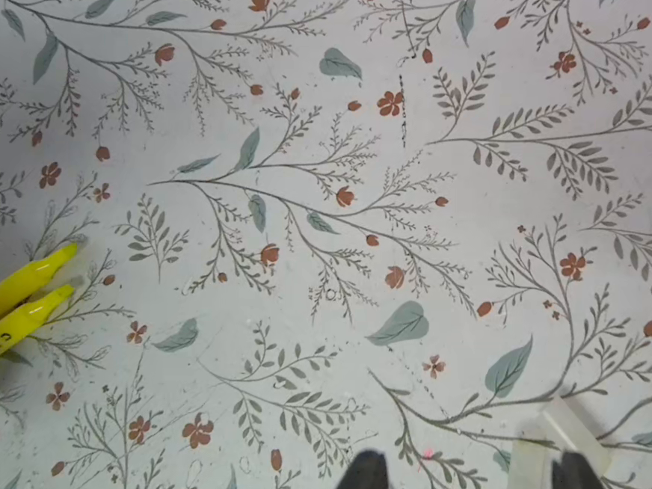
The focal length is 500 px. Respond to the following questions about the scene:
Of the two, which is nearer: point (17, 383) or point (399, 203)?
point (399, 203)

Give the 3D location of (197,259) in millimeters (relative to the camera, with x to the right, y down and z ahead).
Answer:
(-71, 7, 340)

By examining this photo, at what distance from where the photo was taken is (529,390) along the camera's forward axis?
0.792 feet

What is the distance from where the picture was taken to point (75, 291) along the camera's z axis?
0.369 m

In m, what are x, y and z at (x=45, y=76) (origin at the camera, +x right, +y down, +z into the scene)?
(-0.193, -0.117, 0.428)

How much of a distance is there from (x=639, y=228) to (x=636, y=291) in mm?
31

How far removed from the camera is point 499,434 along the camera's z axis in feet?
0.801

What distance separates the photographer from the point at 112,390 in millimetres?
341

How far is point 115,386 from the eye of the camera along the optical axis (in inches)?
13.43

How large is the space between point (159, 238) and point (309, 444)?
0.153 m

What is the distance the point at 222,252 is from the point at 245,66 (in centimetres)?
11.9

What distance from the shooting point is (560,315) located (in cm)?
24.2

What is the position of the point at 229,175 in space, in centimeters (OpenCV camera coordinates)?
(-5.5, -4.2, 34.5)

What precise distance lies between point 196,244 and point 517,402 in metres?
0.211

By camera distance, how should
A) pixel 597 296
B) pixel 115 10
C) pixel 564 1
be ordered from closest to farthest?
pixel 597 296 → pixel 564 1 → pixel 115 10

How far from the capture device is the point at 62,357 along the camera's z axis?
361 millimetres

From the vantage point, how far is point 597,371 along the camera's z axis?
0.229 m

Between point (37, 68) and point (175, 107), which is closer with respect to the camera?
point (175, 107)

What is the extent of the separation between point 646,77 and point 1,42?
0.470 metres

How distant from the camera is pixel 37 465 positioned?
34.9cm

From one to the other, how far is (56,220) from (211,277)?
0.404 ft

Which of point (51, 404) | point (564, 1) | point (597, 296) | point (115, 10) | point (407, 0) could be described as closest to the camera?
point (597, 296)
